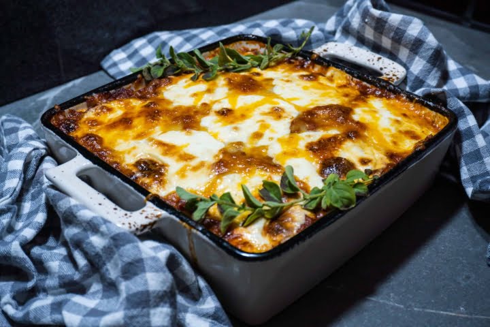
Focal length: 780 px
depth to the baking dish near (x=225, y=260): 50.1 cm
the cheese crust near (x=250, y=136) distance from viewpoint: 61.7 cm
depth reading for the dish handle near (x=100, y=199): 54.3 cm
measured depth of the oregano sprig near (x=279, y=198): 53.3 cm
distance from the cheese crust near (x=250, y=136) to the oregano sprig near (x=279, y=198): 9.7 cm
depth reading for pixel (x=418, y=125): 63.2 cm
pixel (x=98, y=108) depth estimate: 65.5 cm
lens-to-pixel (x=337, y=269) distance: 57.9 cm
